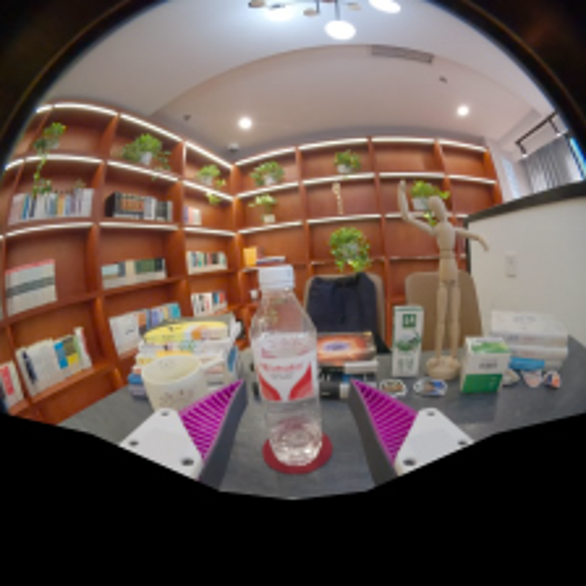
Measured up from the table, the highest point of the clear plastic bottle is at 21.9cm.
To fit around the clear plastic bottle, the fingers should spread 4.9cm.
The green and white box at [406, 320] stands 12.5cm high.
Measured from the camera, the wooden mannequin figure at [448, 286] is 34.1cm away.
